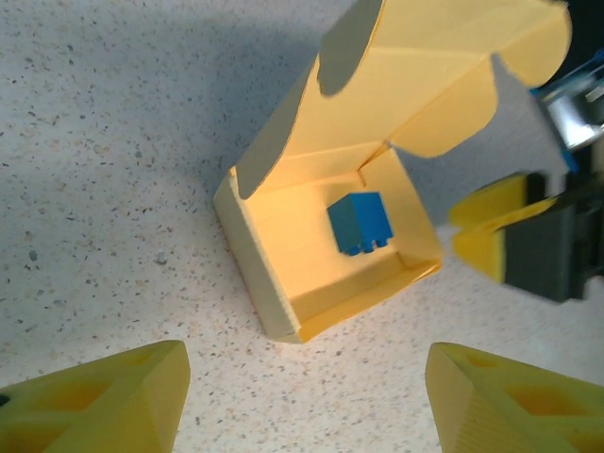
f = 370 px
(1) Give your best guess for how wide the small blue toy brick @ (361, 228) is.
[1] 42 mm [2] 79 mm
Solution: [1] 42 mm
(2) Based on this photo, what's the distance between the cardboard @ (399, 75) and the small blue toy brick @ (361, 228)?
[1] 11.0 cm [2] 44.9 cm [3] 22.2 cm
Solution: [1] 11.0 cm
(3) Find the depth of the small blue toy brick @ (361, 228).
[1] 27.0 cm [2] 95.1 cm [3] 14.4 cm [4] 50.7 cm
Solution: [1] 27.0 cm
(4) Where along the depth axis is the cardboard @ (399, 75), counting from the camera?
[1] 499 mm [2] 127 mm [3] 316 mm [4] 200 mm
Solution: [4] 200 mm
